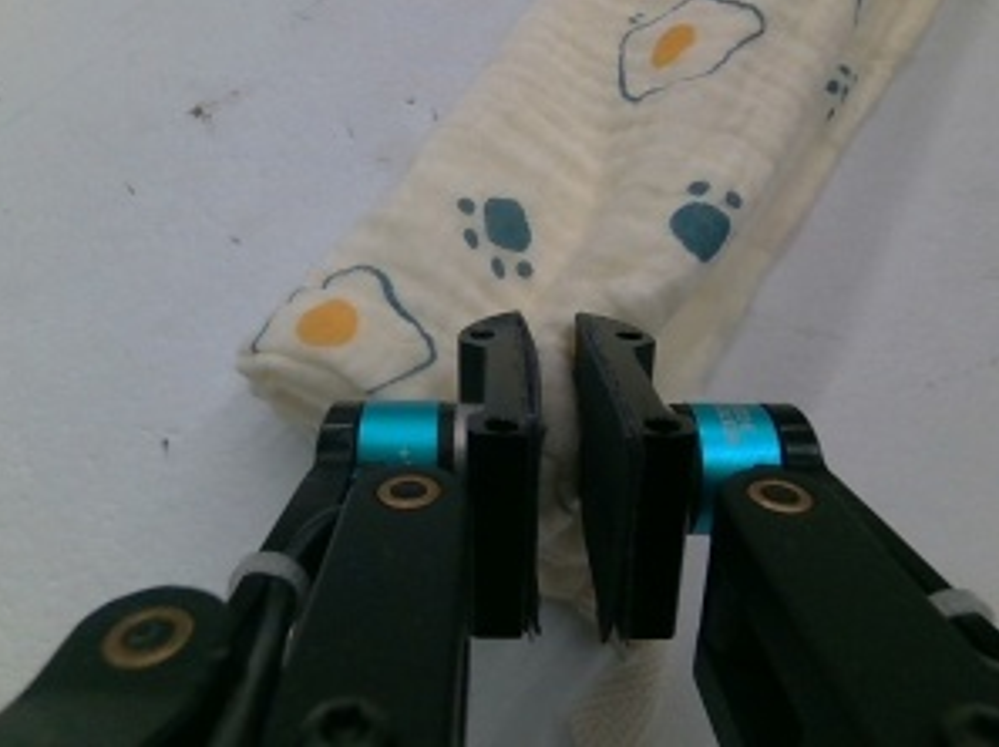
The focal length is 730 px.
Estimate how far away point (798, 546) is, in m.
0.062
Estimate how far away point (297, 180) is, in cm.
16.6
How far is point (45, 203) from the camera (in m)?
0.167
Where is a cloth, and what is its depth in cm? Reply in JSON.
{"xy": [613, 183], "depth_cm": 14.1}
